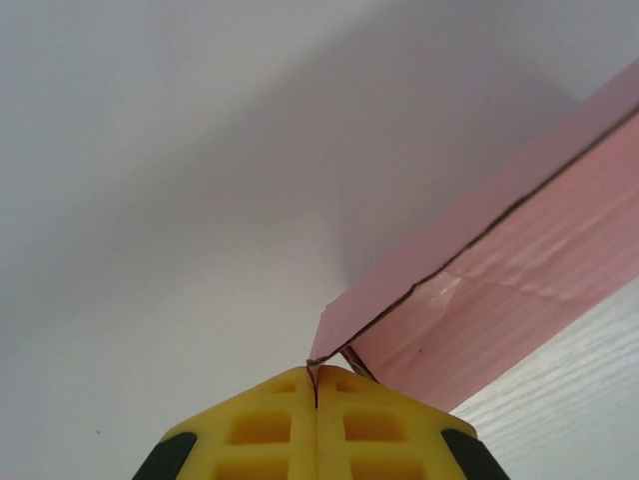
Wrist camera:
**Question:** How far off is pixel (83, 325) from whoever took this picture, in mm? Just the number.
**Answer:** 237

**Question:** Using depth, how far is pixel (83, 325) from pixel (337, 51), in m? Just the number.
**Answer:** 0.219

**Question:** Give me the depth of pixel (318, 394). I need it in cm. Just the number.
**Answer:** 7.5

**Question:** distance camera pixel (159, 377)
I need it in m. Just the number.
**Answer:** 0.230

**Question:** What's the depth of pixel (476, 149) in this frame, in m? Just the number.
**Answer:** 0.201

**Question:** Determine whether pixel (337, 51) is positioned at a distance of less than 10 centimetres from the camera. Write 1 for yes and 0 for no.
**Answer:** 0

